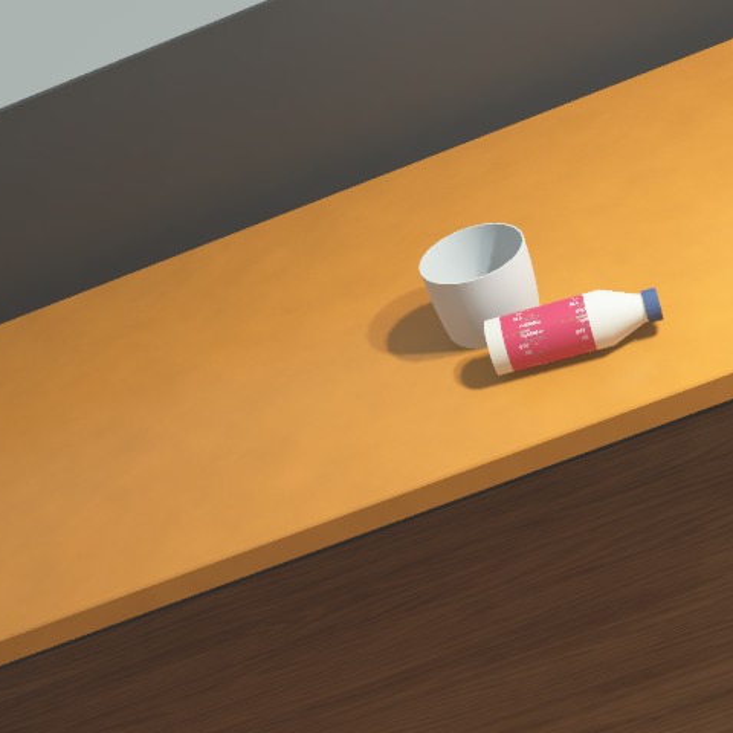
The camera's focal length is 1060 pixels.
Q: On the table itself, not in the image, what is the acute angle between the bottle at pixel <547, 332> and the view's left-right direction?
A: 3°
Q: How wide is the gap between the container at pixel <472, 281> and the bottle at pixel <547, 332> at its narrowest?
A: 11 mm
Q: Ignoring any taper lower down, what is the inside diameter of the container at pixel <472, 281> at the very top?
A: 102 mm
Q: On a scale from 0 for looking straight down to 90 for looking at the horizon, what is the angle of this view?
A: 58°
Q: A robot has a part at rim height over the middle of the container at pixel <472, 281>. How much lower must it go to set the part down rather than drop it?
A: 73 mm
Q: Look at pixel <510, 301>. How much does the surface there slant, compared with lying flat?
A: 87°
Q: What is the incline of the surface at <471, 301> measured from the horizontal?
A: 89°
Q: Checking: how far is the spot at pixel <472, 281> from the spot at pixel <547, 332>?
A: 88 mm
